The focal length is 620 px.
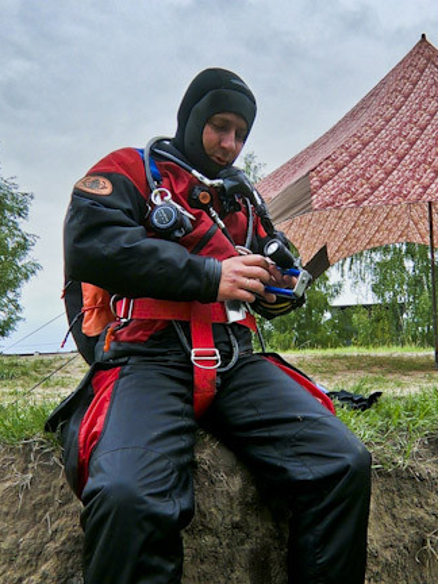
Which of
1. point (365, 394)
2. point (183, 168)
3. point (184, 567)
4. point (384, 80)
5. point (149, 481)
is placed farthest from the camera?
point (384, 80)

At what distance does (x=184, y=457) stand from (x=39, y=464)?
0.72 metres

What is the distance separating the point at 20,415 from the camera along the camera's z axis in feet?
7.92

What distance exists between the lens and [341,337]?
19.9 meters

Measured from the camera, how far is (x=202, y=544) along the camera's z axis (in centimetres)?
188

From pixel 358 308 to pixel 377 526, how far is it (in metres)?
19.0

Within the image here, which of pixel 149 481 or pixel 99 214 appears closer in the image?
pixel 149 481

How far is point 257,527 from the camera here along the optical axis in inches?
75.4

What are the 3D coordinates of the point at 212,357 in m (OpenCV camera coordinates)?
(-0.02, 0.20, 1.87)

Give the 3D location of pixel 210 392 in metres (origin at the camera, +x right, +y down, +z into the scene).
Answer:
(-0.03, 0.30, 1.85)

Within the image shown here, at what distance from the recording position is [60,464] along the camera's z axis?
2.06 m

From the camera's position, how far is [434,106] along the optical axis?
631 cm

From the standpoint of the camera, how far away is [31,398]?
362cm

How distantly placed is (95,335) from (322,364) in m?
4.78

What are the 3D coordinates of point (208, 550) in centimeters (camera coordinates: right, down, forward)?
(-3, 81, 188)

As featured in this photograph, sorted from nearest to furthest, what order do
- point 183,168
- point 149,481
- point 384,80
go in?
point 149,481 < point 183,168 < point 384,80

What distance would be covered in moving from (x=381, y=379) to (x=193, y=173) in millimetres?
3483

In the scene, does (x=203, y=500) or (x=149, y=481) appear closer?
(x=149, y=481)

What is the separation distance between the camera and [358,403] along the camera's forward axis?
272cm

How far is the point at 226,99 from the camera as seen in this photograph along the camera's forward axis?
2308 millimetres

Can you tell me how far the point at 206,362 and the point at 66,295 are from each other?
68cm

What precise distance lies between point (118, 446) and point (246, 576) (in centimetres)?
71
